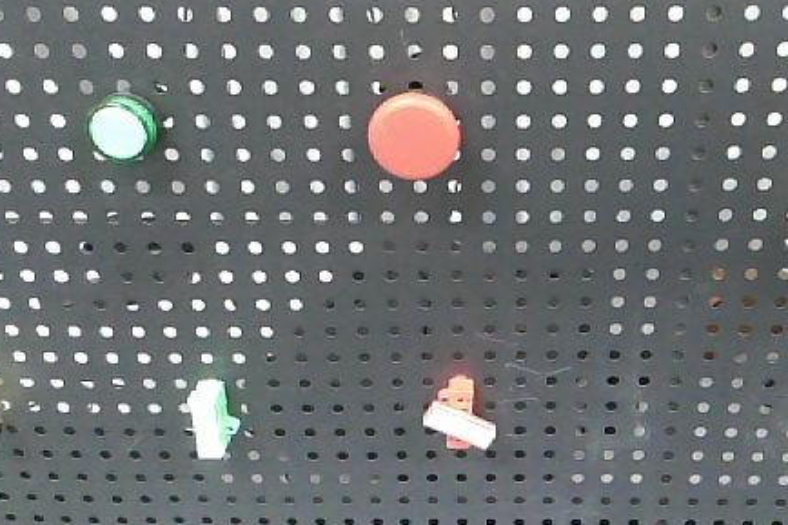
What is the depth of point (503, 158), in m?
0.41
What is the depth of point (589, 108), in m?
0.39
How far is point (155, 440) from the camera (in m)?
0.48
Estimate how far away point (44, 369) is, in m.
0.46
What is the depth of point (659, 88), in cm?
38.8
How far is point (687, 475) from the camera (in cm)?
48.5
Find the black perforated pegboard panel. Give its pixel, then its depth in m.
(650, 220), 0.418 m
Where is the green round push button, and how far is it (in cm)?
(122, 128), 38.6 cm
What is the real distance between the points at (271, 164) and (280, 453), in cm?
16.6
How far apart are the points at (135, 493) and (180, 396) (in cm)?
7.7
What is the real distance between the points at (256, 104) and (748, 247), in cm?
23.6
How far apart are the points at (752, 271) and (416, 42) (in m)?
0.19
